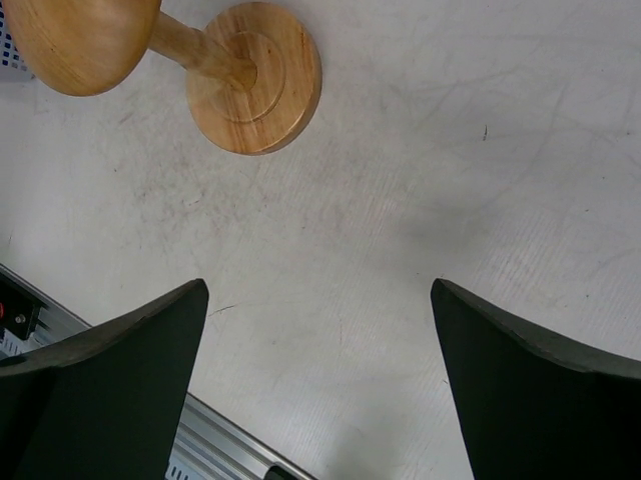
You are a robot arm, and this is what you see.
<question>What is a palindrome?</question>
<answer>A palindrome is a word or phrase that reads the same forwards and backwards.</answer>
<question>Say which is more distant from the camera: the surface at [242, 206] or the surface at [452, 85]. Answer in a sentence.</question>
<answer>Measured from the camera, the farther of the surface at [242, 206] and the surface at [452, 85] is the surface at [242, 206].</answer>
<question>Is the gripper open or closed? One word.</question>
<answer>Open</answer>
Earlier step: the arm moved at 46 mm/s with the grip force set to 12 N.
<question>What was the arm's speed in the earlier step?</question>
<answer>46 mm/s</answer>
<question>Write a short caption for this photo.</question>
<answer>A gripper hovers over a scuffed pale surface with a round-based object near the top left.</answer>
<question>What's the z-distance of the spot seen at [250, 80] from the camera? Answer in centimetres. Answer in a sentence.</question>
<answer>Looking through the camera, the spot seen at [250, 80] is about 39.4 cm away.</answer>
<question>At what distance from the camera does the surface at [306, 114] appear? Answer in centimetres. Use a full sentence.</question>
<answer>The distance from the camera to the surface at [306, 114] comes out to 39.9 cm.</answer>
<question>Is the surface at [228, 198] nearer to the point the photo was taken from than the surface at [551, 294]? True or false?</question>
<answer>false</answer>
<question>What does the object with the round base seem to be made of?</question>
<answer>It seems to be made of wood.</answer>
